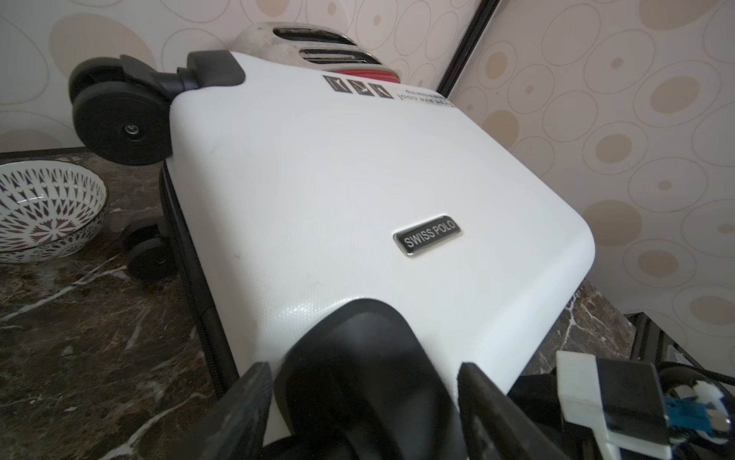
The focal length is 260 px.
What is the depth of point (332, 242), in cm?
12.7
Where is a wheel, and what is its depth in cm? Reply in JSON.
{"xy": [118, 110], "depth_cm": 16.8}
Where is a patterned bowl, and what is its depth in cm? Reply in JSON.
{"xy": [67, 219], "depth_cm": 29.3}
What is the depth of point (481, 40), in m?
0.698
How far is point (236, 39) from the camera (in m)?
0.387
